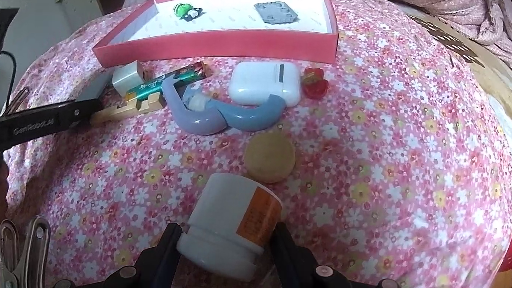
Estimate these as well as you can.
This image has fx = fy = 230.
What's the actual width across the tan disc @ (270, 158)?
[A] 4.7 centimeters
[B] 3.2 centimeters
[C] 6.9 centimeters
B
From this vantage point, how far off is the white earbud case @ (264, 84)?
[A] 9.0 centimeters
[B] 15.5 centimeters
B
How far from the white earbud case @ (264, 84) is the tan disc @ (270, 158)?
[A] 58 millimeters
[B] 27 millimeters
A
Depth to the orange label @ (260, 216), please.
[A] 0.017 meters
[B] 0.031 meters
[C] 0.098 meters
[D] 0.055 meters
C
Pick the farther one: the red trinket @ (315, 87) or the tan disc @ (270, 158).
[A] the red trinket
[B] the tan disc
A
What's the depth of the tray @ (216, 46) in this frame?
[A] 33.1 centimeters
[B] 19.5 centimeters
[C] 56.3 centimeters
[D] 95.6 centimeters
B
